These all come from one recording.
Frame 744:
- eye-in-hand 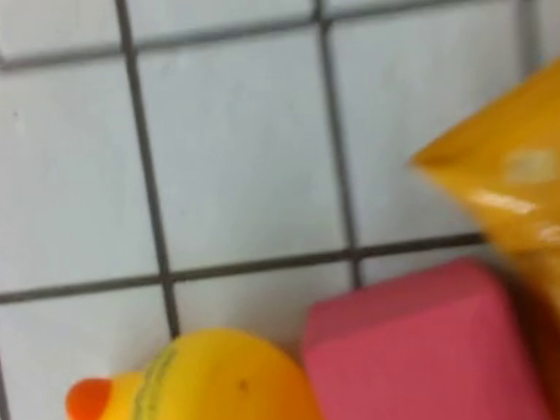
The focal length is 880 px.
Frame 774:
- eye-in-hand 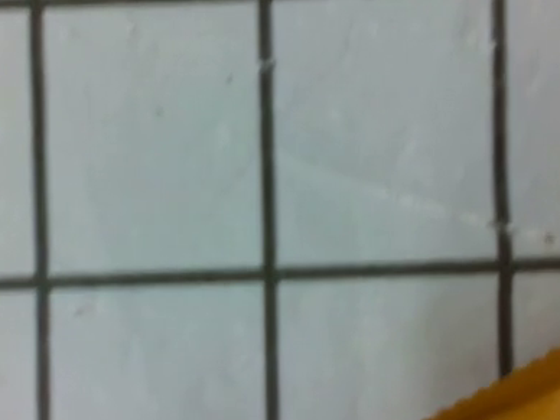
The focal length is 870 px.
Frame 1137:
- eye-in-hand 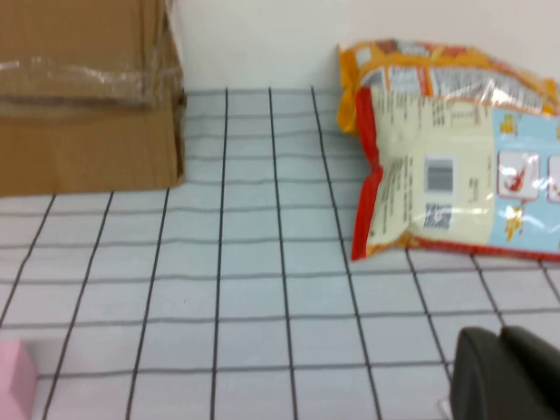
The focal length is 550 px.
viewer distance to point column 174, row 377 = 345 mm
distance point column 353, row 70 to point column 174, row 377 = 356 mm
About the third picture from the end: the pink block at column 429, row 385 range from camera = 153 mm
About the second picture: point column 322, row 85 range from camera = 154 mm
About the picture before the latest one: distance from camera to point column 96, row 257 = 149 mm
